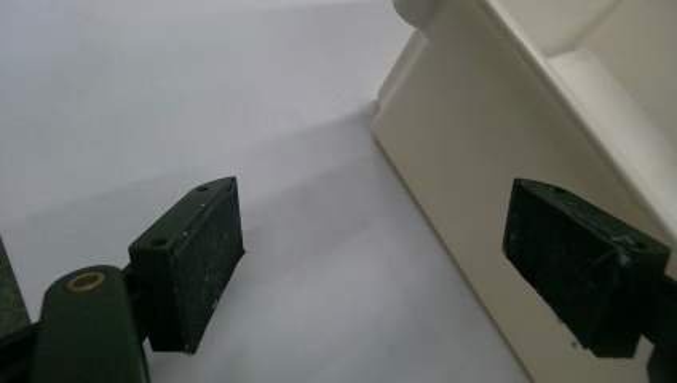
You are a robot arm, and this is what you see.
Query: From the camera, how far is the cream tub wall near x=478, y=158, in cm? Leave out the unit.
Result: 12.5
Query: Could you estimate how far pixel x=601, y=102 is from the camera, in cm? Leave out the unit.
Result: 28.6
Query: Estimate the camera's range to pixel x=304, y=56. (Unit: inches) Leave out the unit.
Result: 6.9
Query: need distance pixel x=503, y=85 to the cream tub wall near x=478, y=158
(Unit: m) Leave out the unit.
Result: 0.029
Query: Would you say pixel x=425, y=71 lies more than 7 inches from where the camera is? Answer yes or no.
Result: No
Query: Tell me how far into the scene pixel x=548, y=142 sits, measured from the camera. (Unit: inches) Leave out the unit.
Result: 4.0
